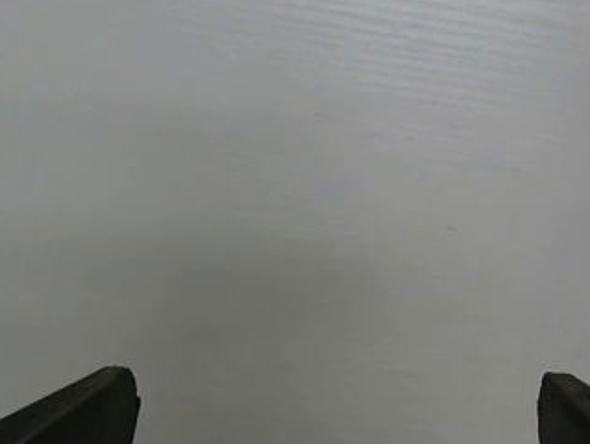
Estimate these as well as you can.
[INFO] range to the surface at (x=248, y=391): 33.8cm.
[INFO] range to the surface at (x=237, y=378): 33.7cm.
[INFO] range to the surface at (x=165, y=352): 33.4cm.
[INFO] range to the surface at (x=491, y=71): 31.3cm.
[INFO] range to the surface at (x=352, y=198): 32.2cm.
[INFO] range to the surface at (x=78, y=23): 30.8cm.
